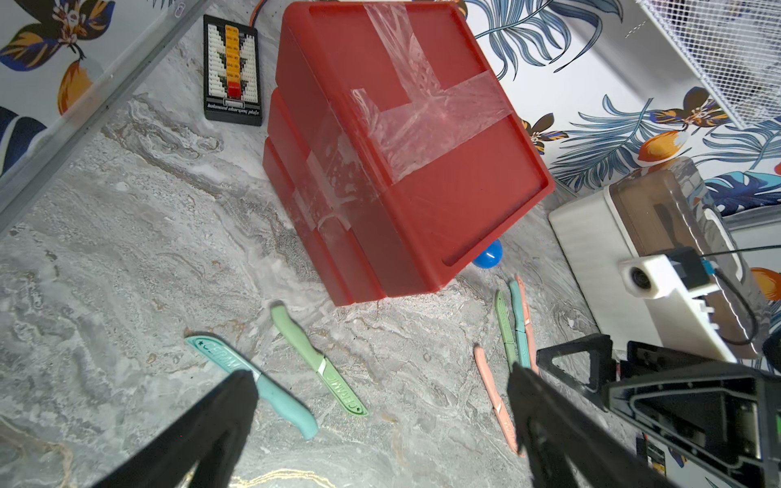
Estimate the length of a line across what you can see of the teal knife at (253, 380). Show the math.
Physical span ≈ 16.4 cm
Edge pixels: (198, 335), (317, 432)
Span in the image = sqrt((317 - 198)^2 + (432 - 335)^2) = 154 px
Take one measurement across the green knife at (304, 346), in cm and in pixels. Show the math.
Physical span ≈ 16.8 cm
Edge pixels: (272, 307), (362, 416)
Span in the image = sqrt((362 - 272)^2 + (416 - 307)^2) = 141 px
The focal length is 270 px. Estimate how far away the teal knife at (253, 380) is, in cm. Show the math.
Distance from the camera = focal length * physical span / span in the image = 270 * 16.4 / 154 = 28.8 cm
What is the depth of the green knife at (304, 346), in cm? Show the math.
Distance from the camera = focal length * physical span / span in the image = 270 * 16.8 / 141 = 32.2 cm
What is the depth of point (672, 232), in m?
0.47
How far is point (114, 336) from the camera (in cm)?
26.1
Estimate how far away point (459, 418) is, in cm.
40.1
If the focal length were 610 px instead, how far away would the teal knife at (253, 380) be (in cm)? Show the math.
Distance from the camera = focal length * physical span / span in the image = 610 * 16.4 / 154 = 65.0 cm
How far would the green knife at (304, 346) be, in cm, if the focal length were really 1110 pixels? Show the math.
Distance from the camera = focal length * physical span / span in the image = 1110 * 16.8 / 141 = 132.3 cm
